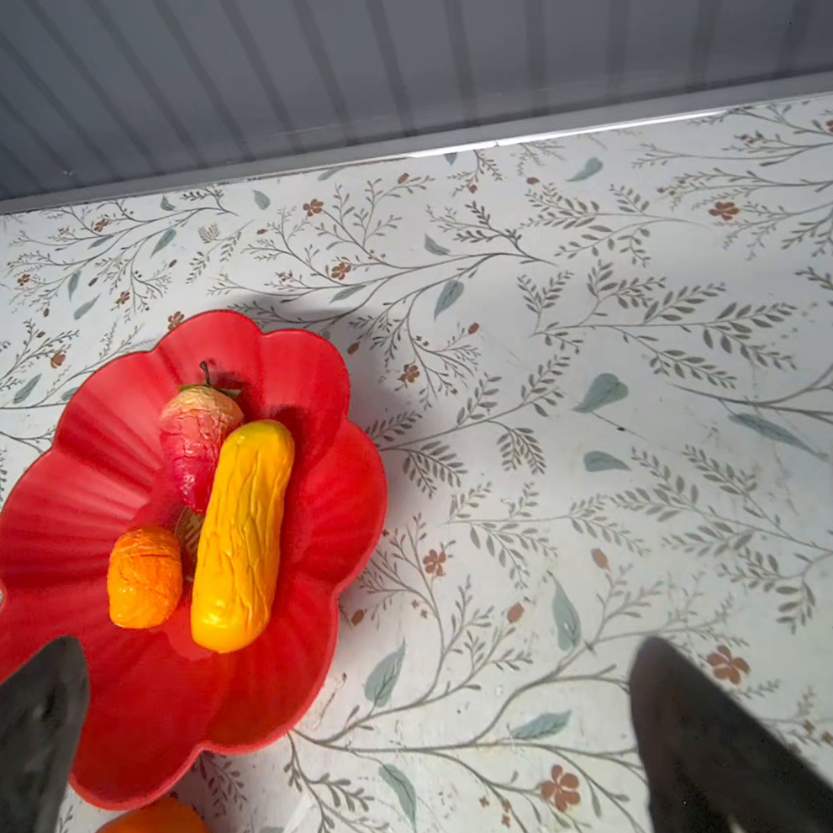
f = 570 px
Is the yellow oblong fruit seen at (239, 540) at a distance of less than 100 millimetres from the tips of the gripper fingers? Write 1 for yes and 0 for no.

0

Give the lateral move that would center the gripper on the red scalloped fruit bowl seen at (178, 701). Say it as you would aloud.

left: ninety-five millimetres

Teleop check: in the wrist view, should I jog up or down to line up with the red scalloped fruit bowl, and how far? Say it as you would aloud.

down: two hundred seven millimetres

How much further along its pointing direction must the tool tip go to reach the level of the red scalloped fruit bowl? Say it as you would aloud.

one hundred thirty millimetres

